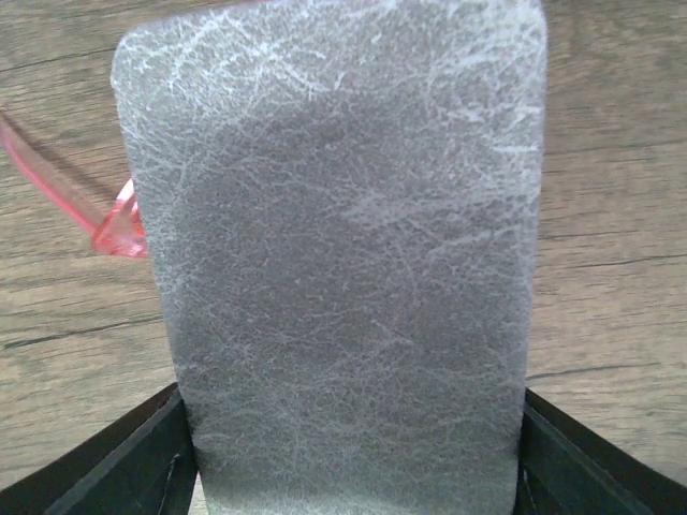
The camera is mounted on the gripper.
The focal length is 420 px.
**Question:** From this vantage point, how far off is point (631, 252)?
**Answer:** 0.163 meters

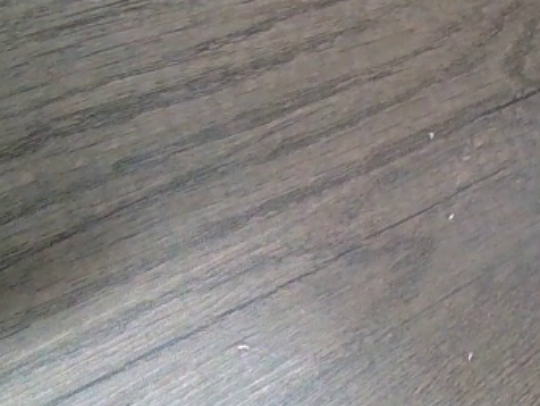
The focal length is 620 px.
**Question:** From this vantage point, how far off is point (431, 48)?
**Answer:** 0.202 meters

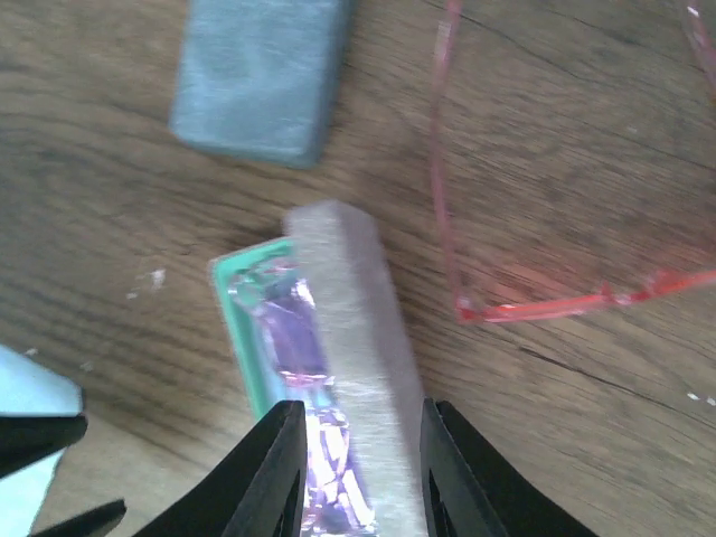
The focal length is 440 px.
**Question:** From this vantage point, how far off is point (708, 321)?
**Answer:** 0.204 meters

